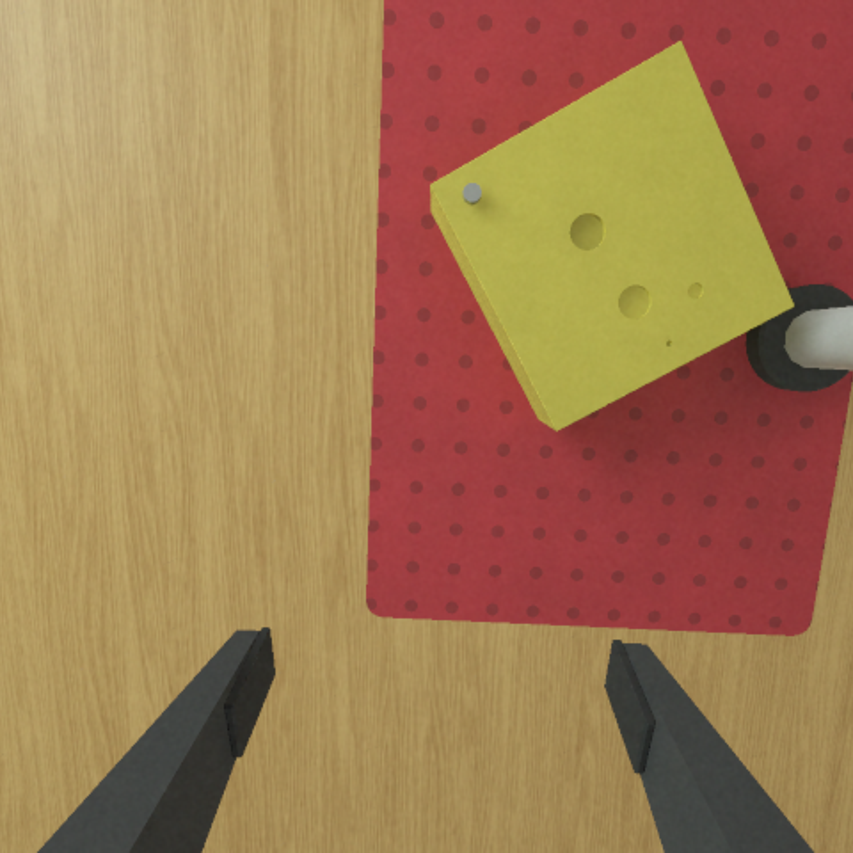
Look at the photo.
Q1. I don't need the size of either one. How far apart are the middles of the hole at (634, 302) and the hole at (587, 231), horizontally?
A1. 2.4 inches

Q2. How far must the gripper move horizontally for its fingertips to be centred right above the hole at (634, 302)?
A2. 6.7 inches

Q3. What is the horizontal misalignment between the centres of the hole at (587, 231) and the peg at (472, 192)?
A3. 3.4 inches

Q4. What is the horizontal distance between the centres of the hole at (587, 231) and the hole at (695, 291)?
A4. 3.6 inches

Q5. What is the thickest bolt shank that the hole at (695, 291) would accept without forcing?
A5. 0.5 inches

